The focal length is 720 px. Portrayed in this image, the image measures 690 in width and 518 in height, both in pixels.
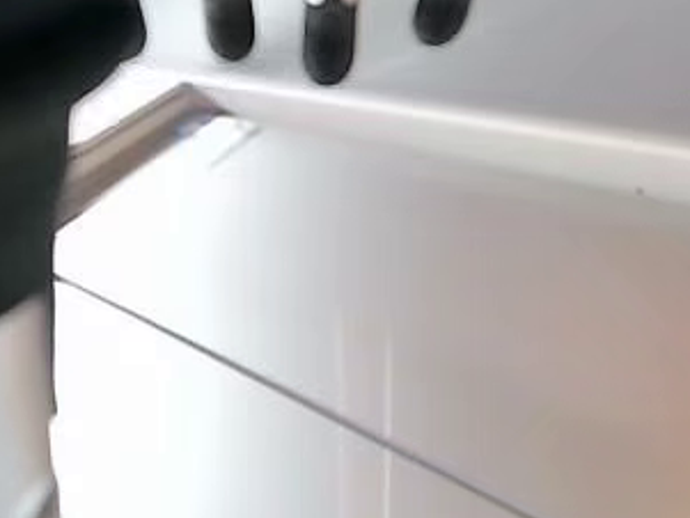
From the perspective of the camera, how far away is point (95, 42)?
2.40 inches

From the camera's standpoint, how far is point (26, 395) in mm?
72

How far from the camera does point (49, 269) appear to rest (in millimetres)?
71

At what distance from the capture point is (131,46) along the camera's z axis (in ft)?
0.217

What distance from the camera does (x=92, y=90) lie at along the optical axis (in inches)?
2.50

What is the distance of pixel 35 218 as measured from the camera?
0.065 meters

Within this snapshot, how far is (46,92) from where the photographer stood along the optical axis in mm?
58
